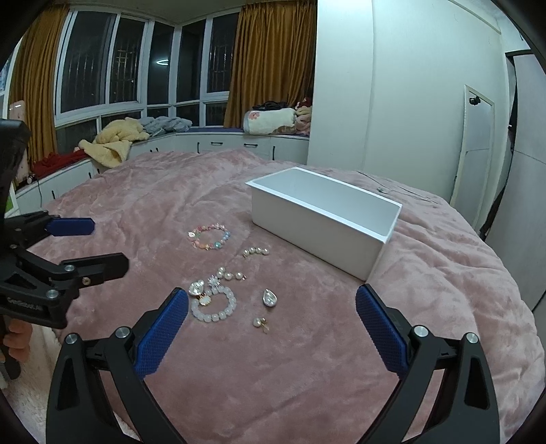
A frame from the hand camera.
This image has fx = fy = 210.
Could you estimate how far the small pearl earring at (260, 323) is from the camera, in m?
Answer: 0.258 meters.
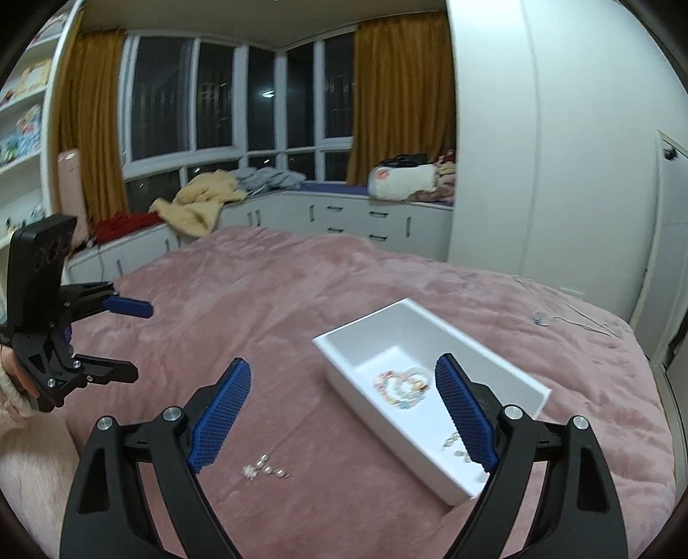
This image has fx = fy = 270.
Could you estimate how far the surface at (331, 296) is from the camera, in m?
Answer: 0.607 meters.
